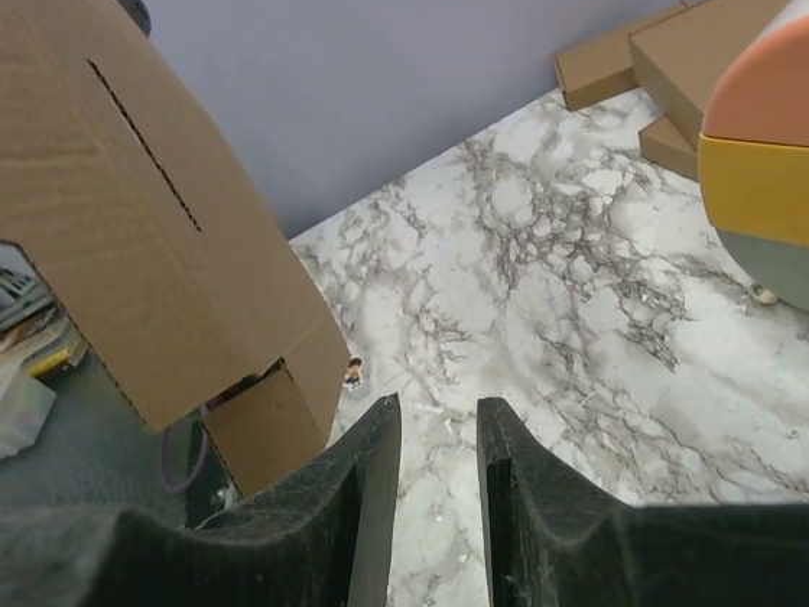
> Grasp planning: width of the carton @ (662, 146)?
approx. 40 millimeters
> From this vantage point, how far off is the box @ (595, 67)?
approx. 800 millimeters
